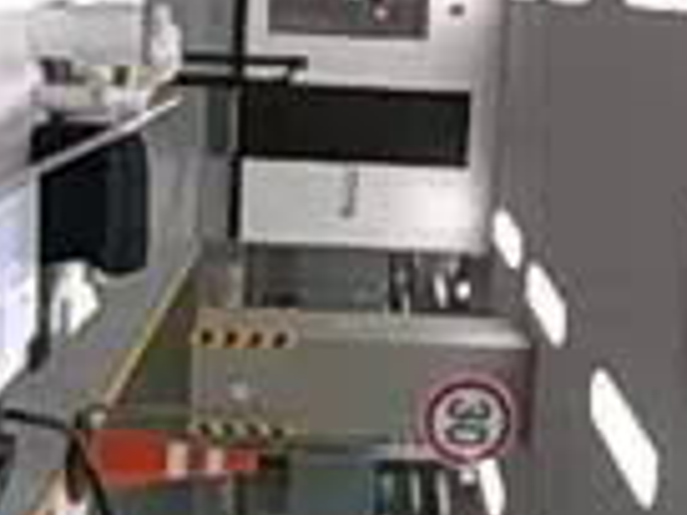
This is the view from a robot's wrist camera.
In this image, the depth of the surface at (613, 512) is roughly 227.6 in.
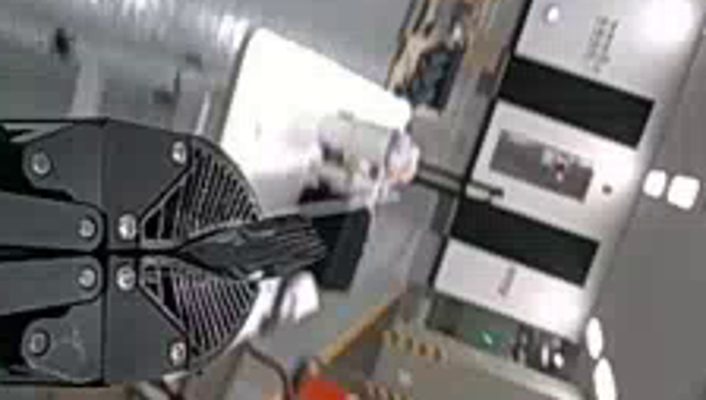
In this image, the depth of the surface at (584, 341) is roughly 357.4 in.
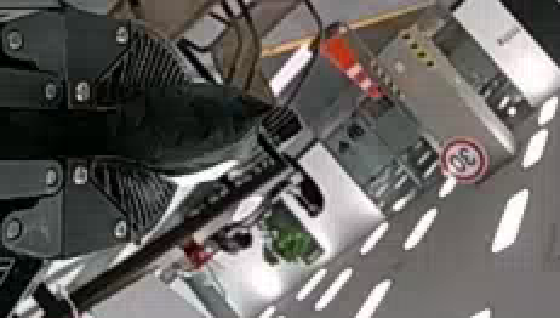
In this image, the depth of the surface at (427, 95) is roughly 298.2 in.
